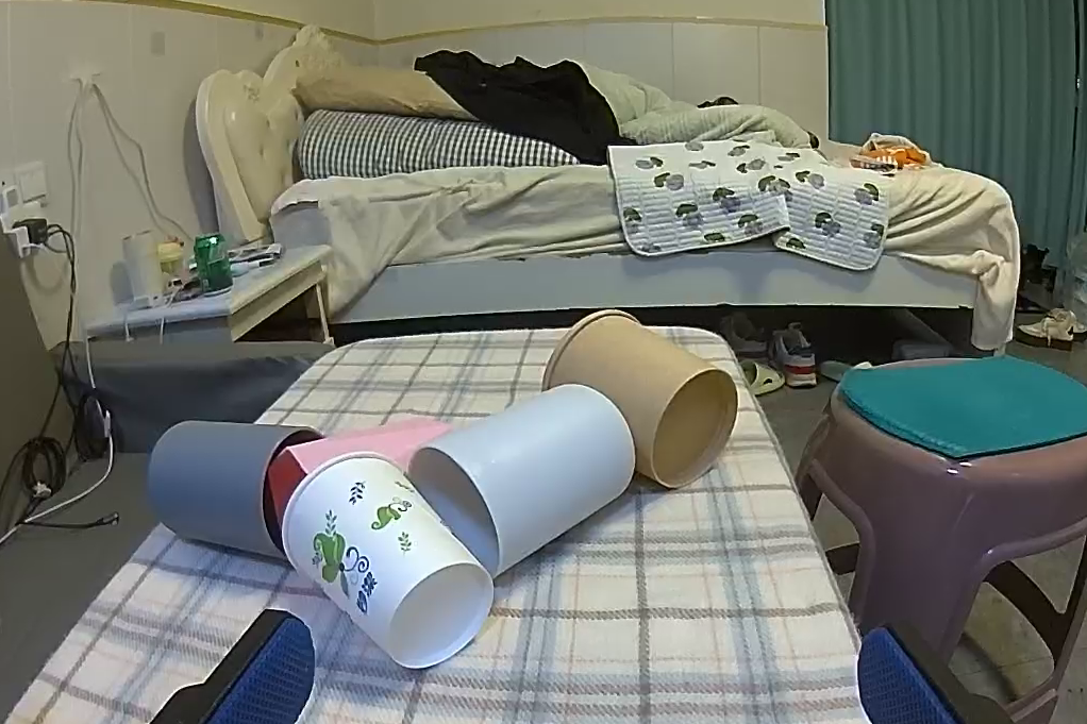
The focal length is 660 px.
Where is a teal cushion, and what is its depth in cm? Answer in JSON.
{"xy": [973, 439], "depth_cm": 49.7}
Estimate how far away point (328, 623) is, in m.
0.282
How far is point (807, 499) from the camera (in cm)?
65.0
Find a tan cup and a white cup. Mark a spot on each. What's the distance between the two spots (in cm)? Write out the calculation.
Tan cup: at (649, 402), depth ≈ 34.2 cm
White cup: at (532, 476), depth ≈ 29.5 cm
Offset in the image plane ≈ 6.7 cm
Depth offset = 34.2 - 29.5 = 4.7 cm
Distance = √(offset in the image plane² + depth offset²) = √(6.7² + 4.7²) = 8.2 cm
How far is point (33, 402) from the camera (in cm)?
74.1
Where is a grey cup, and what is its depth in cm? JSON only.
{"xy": [213, 492], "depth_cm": 30.0}
